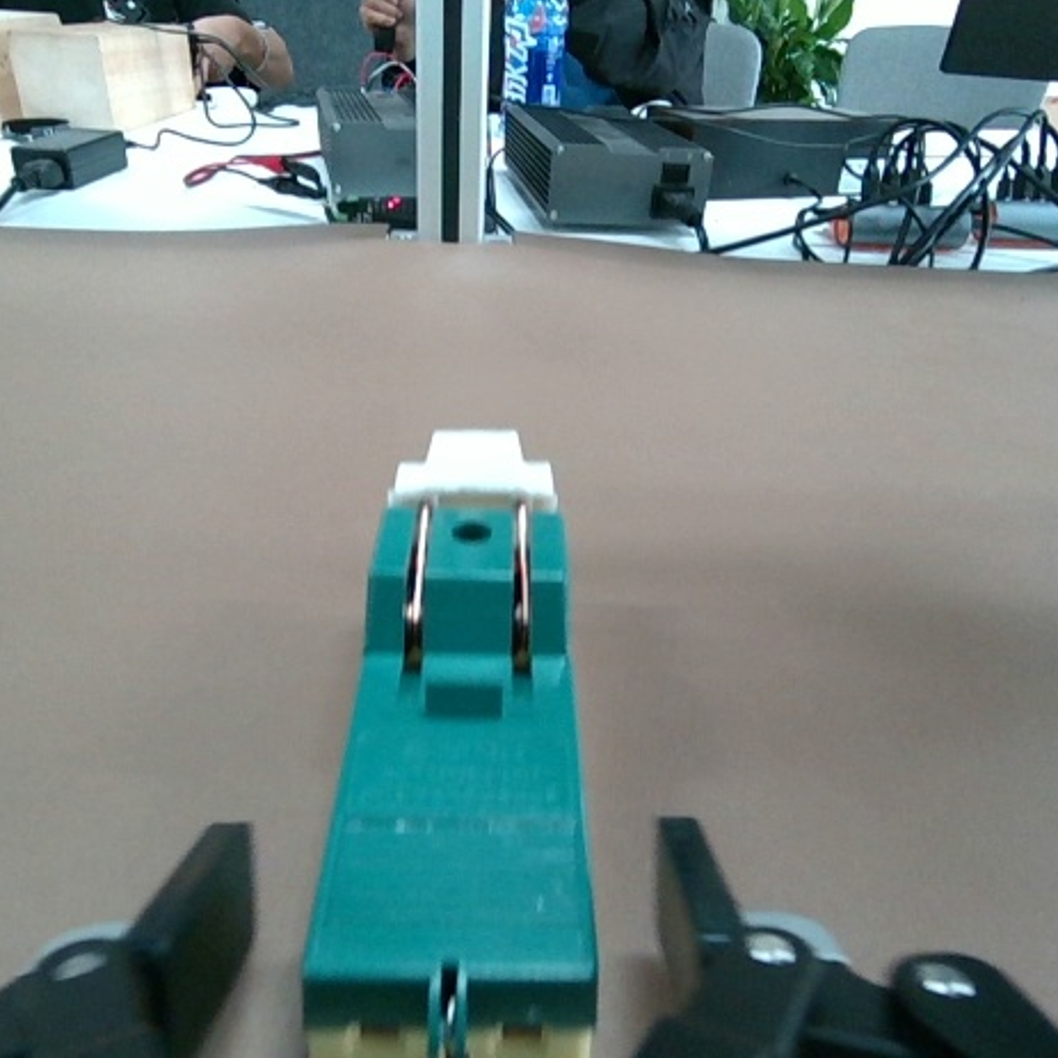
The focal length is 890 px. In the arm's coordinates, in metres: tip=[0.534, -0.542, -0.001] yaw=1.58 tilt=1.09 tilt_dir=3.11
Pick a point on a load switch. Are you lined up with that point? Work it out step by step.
Load switch: at (460, 718)
Where the gripper would land if it went straight down: (456, 854)
Offset right in the image ≈ -0.001 m
Offset up in the image ≈ 0.012 m
Image right, in the arm's axes = (cos(yaw), sin(yaw)) = (cos(1.58), sin(1.58)) = (-0.009, 1.000)
Image up, in the arm's axes = (-sin(yaw), cos(yaw)) = (-1.000, -0.009)
Move = offset right × image right + offset up × image up = -0.001 × (-0.009, 1.000) + 0.012 × (-1.000, -0.009) = (-0.012, -0.001) m
New position = tip + move = (0.534, -0.542) + (-0.012, -0.001) = (0.522, -0.543) m
Distance to move = √((-0.012)² + (-0.001)²) = 0.012 m
Lined up (within 0.02 m)? 0.012 < 0.02, so yes
